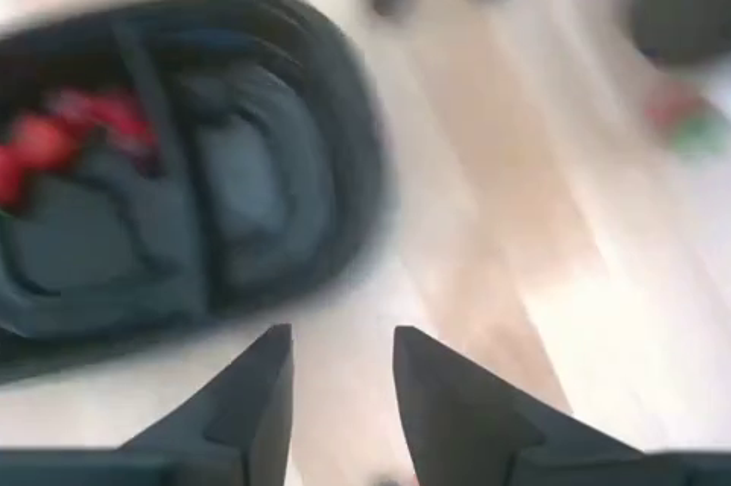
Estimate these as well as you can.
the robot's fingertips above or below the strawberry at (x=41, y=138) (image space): below
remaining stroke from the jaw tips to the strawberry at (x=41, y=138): 15.5 cm
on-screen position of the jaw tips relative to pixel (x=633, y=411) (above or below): above
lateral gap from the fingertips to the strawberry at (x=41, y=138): left by 14.2 cm
